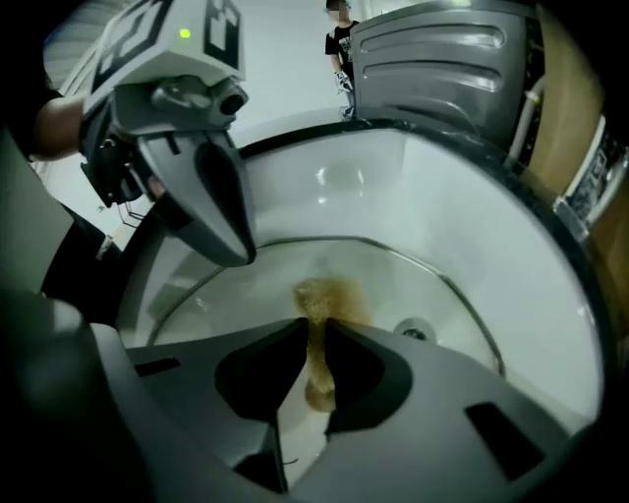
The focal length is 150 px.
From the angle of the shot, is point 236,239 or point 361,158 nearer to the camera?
point 236,239

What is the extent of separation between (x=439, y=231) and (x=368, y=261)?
0.10 m

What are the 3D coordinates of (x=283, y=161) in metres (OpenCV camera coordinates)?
(-0.037, -0.104, 0.160)

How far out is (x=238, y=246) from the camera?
9.7cm

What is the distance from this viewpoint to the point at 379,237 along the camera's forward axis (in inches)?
7.52

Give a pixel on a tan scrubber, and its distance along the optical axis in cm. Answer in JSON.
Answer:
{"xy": [330, 298], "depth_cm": 11.9}

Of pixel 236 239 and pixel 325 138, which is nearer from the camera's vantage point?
pixel 236 239

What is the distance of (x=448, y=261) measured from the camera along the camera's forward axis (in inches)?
5.81

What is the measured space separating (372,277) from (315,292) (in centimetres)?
8.7

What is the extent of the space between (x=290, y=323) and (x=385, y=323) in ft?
0.38

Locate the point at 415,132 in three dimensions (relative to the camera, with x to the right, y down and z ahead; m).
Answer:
(0.125, -0.147, 0.137)

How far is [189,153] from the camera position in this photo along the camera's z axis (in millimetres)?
62

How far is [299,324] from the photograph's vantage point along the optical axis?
97 mm

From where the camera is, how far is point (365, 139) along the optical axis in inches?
6.31

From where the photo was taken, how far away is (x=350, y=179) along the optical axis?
0.18 m

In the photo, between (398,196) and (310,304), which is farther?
(398,196)

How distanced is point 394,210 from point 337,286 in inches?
5.82

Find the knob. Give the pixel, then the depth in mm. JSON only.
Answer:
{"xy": [412, 331], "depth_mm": 144}

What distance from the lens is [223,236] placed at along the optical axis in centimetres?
8.5
